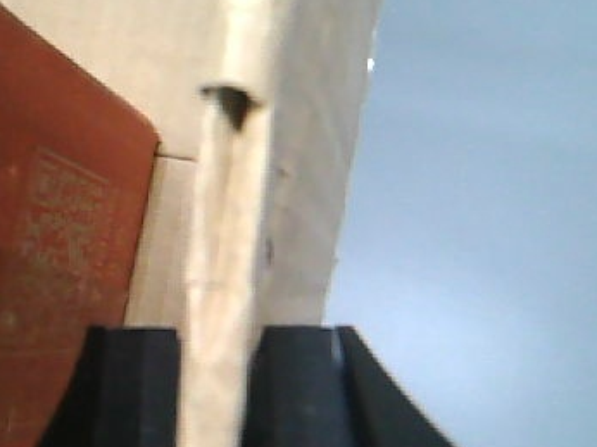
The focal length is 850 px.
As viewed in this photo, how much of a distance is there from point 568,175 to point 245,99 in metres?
1.183

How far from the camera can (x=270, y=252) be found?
4.42 inches

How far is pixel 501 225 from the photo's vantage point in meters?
1.211

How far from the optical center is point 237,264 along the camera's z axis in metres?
0.099

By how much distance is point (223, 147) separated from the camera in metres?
0.101

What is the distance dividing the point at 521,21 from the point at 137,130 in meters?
1.119

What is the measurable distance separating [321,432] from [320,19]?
6.7cm

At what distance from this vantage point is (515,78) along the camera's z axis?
1.265 meters

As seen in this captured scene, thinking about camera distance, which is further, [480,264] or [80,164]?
[480,264]

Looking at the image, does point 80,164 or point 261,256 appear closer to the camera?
point 261,256

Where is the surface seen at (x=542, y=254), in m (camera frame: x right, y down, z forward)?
(0.327, 0.040, 1.200)

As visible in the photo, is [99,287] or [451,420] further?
[451,420]

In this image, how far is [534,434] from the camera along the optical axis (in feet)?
3.787

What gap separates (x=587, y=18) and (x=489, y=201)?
1.044 feet

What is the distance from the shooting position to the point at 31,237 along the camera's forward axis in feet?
0.739

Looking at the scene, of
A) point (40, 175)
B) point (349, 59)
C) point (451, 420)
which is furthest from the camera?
point (451, 420)

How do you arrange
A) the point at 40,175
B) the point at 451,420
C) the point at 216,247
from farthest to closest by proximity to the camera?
the point at 451,420 → the point at 40,175 → the point at 216,247

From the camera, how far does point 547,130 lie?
1241 mm

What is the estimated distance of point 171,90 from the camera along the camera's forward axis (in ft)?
0.933

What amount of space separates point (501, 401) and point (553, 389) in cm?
6.9

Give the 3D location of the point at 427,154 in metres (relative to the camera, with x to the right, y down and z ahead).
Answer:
(0.182, -0.099, 1.231)

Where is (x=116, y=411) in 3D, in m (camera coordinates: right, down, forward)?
(-0.020, 0.021, 0.095)

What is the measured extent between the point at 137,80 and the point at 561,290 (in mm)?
1001
